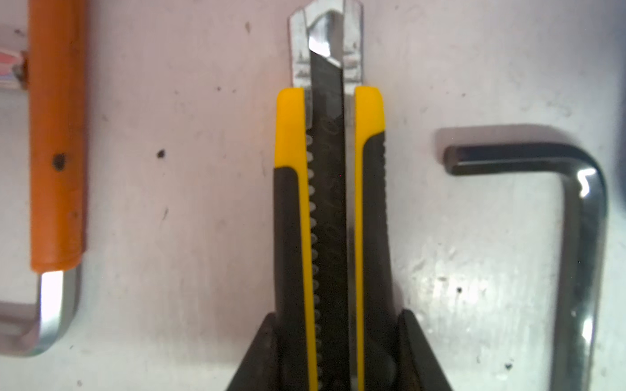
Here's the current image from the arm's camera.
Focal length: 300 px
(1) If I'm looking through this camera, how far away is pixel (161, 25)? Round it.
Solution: approximately 0.08 m
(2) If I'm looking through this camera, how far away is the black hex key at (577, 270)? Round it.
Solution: approximately 0.09 m
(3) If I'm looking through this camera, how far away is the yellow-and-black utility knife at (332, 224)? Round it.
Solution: approximately 0.08 m
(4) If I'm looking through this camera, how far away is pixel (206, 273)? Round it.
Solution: approximately 0.10 m
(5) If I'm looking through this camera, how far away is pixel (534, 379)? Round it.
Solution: approximately 0.10 m
